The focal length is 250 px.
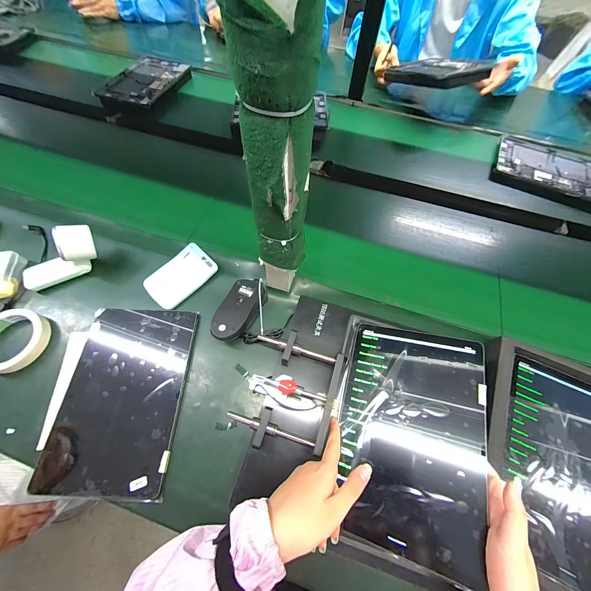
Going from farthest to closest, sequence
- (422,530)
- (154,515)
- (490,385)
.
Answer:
1. (490,385)
2. (154,515)
3. (422,530)

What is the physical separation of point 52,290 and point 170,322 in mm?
232

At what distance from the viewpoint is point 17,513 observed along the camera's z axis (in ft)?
1.519

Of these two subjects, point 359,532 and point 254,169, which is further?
point 359,532

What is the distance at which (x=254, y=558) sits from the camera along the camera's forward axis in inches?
8.52

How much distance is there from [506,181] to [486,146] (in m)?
0.137

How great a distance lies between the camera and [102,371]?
1.268ft

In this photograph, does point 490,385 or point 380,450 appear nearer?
point 380,450

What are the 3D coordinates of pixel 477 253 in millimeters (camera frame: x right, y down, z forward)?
(379, -87, 528)

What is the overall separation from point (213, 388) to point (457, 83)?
91.0 centimetres

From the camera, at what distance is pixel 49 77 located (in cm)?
118.5

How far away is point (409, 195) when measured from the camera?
0.608 metres

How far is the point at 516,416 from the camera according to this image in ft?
1.210

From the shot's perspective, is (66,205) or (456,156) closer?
(66,205)

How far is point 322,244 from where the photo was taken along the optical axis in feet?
1.666

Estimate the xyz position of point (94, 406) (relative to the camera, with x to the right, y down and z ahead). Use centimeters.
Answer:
(-28.9, 16.0, 36.6)

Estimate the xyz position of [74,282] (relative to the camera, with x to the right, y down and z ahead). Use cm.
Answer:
(-39.7, -2.4, 45.6)

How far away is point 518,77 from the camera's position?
74.2cm

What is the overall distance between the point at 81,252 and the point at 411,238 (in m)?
0.620

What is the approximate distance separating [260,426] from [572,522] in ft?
1.345

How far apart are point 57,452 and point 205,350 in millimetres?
220

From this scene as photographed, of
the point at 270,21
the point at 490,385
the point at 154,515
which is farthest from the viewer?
the point at 490,385

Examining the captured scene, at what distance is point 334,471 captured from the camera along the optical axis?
277mm
